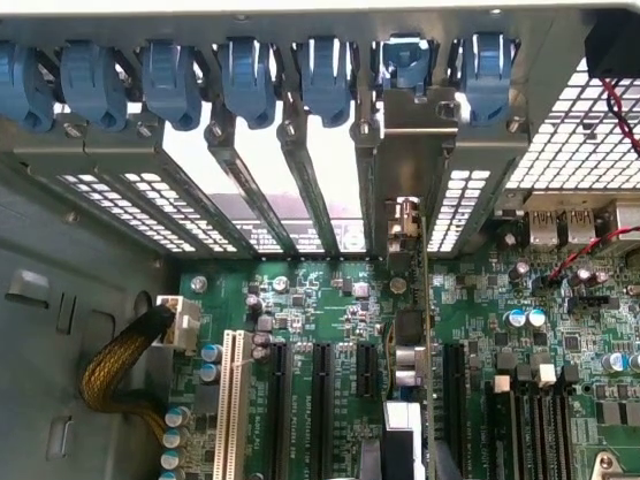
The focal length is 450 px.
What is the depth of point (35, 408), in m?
0.145
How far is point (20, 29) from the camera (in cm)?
10.7
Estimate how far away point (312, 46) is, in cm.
11.2
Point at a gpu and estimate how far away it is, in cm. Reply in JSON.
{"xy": [404, 345], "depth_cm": 15.1}
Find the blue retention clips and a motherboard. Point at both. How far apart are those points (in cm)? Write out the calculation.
Blue retention clips: pixel (248, 76), depth ≈ 11.2 cm
Motherboard: pixel (600, 345), depth ≈ 21.6 cm
Gap in the image plane ≈ 16.3 cm
Depth gap = 21.6 - 11.2 = 10.4 cm
Total distance = sqrt(gap in the image plane^2 + depth gap^2) = sqrt(16.3^2 + 10.4^2) = 19.3 cm
